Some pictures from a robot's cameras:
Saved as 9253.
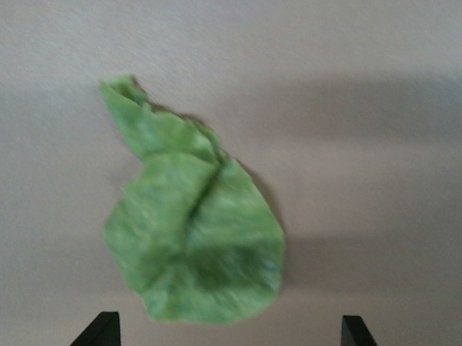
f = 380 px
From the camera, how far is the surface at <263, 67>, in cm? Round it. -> About 19 cm
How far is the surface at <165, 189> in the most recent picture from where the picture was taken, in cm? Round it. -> About 19 cm
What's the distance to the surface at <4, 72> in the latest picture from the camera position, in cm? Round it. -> About 21 cm
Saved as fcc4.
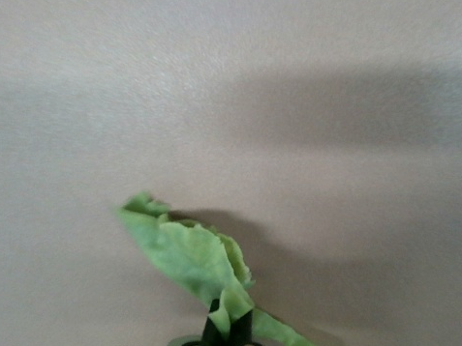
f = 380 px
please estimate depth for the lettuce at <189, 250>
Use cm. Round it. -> About 16 cm
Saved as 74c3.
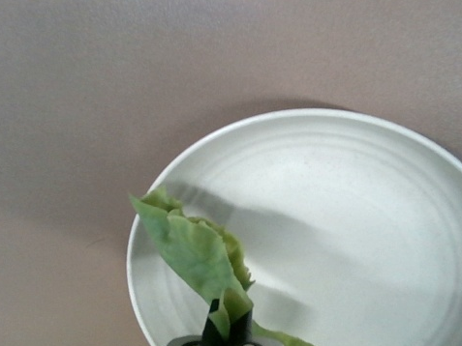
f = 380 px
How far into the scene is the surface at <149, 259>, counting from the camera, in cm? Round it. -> About 21 cm
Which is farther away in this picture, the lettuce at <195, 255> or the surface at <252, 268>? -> The surface at <252, 268>
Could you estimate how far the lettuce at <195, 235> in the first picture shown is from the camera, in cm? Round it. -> About 21 cm
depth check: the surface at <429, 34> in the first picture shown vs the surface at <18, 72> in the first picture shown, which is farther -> The surface at <18, 72> in the first picture shown
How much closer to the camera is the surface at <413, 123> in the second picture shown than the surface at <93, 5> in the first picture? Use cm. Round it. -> 4 cm
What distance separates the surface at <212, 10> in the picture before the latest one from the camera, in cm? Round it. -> About 16 cm
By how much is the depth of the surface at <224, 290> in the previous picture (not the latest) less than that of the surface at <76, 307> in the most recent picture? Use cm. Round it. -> 11 cm
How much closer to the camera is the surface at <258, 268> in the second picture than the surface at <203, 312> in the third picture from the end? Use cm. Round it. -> 5 cm
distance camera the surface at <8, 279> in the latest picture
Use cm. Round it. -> About 27 cm
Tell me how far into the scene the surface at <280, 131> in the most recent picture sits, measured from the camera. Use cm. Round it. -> About 17 cm
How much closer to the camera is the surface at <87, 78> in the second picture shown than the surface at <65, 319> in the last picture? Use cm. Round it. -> 10 cm
